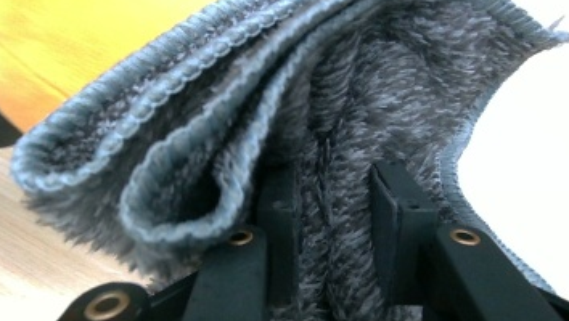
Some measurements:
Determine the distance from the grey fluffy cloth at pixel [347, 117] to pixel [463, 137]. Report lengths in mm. 47 millimeters
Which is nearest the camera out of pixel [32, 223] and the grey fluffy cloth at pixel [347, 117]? the grey fluffy cloth at pixel [347, 117]
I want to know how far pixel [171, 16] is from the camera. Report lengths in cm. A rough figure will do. 9 centimeters
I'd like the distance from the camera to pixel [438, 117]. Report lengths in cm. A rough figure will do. 11 centimeters
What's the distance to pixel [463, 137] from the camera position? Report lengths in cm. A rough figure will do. 12 centimeters
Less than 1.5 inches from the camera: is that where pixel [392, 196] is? no
